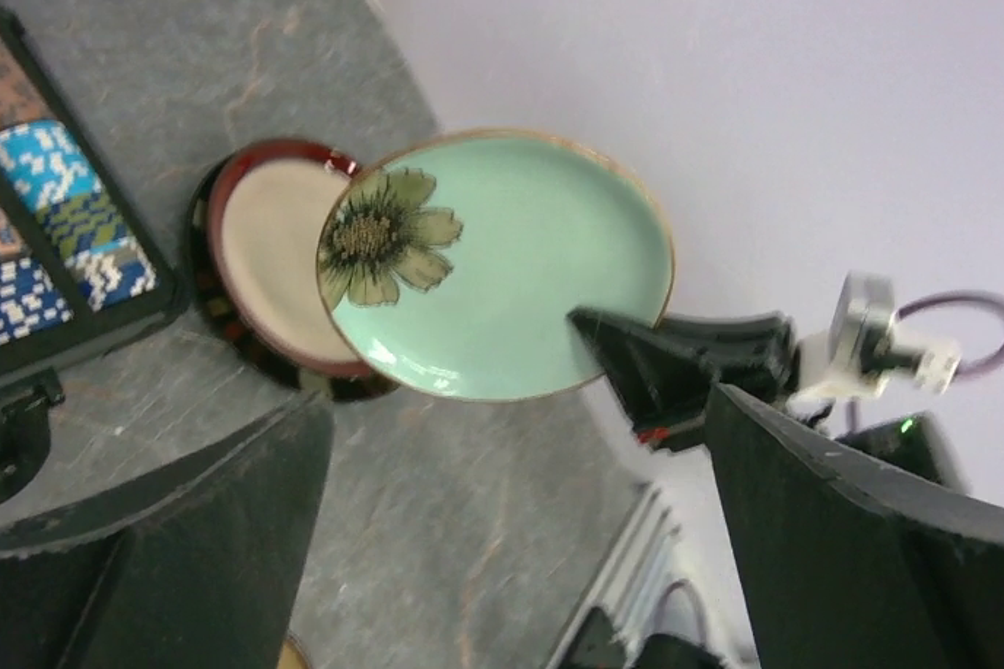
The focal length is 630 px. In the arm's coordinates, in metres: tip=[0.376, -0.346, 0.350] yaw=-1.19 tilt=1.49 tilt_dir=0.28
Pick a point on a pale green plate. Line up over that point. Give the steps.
Pale green plate: pixel (492, 231)
Going straight down, the gripper lands at: (65, 580)
Offset right in the image: about 0.088 m
Offset up in the image: about 0.165 m
Image right, in the arm's axes = (cos(yaw), sin(yaw)) = (cos(-1.19), sin(-1.19)) = (0.372, -0.928)
Image up, in the arm's axes = (-sin(yaw), cos(yaw)) = (0.928, 0.372)
Move = offset right * image right + offset up * image up = 0.088 * (0.372, -0.928) + 0.165 * (0.928, 0.372) = (0.186, -0.020) m
New position = tip + move = (0.376, -0.346) + (0.186, -0.020) = (0.562, -0.366) m
Distance to move = sqrt(0.186^2 + (-0.020)^2) = 0.187 m
Lined up before the move (within 0.02 m)? 0.187 >= 0.02, so no
